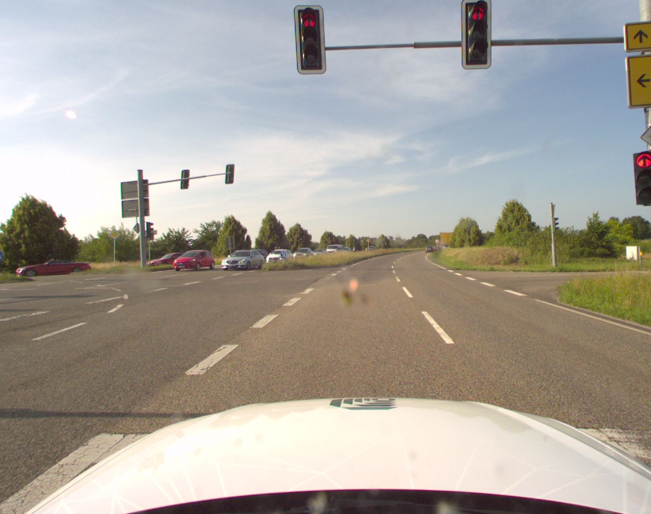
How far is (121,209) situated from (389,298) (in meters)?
26.0

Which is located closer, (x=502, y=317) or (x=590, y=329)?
(x=590, y=329)

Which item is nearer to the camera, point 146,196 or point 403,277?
point 403,277

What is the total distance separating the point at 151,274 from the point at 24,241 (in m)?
21.7

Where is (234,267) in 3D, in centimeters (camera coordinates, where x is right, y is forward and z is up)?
(-625, 2892, -72)

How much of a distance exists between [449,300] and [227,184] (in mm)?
21193

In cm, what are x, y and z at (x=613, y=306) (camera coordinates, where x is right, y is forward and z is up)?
(674, 880, -113)

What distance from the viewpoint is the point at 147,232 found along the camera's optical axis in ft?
99.5

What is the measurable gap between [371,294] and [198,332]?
6651mm

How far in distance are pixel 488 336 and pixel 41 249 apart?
4520 cm

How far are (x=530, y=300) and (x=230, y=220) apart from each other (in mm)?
63193

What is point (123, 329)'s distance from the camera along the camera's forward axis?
26.3ft

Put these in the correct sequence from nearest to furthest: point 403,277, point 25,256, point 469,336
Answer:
point 469,336 → point 403,277 → point 25,256

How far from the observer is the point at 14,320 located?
31.2 ft

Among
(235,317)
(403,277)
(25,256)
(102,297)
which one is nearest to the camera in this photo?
(235,317)

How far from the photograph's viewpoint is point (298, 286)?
16554 millimetres

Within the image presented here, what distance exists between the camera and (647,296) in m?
8.57

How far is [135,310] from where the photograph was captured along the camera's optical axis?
10.6m

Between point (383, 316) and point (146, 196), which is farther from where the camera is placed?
point (146, 196)

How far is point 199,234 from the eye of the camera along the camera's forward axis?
81355mm

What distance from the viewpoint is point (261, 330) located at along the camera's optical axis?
767 cm

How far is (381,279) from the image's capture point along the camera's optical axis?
63.3 feet

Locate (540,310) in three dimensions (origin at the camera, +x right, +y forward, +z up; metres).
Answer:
(5.24, 9.29, -1.28)
